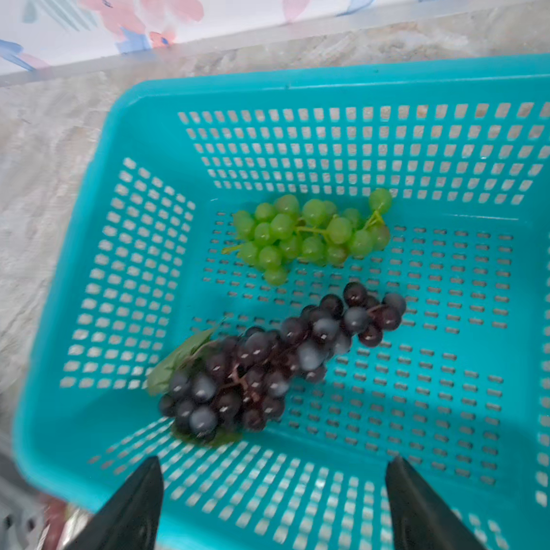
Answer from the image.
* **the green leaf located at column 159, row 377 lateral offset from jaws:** Left by 10.4 centimetres.
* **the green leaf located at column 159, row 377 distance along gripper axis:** 14.0 centimetres.
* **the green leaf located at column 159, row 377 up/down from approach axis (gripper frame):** Down by 8.7 centimetres.
